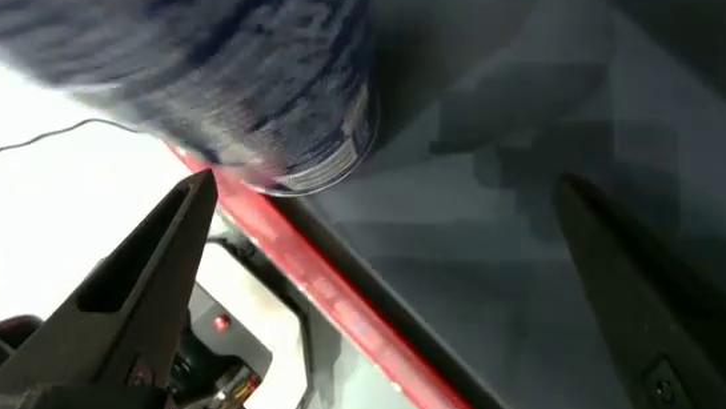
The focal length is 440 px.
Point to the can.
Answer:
(244, 68)

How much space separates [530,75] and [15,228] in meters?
1.444

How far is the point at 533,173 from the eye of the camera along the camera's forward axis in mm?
174

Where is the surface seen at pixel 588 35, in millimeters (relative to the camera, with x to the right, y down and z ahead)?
(89, -67, 178)

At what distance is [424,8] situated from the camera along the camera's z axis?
182 mm

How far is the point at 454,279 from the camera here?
17.1 centimetres

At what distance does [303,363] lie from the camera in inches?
35.00

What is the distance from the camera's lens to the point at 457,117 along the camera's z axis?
177mm

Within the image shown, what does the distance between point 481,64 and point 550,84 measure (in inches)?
1.10

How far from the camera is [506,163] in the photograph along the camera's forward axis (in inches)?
6.87

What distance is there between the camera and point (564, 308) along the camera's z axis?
0.169m

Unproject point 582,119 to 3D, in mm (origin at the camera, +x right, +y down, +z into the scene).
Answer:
(86, -33, 175)

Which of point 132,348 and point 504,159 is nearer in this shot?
point 132,348

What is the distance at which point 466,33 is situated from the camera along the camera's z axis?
180 mm

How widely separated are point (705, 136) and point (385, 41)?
128 mm

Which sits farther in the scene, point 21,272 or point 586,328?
point 21,272

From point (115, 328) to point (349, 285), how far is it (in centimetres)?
11.0

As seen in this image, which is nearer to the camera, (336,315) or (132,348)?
(132,348)
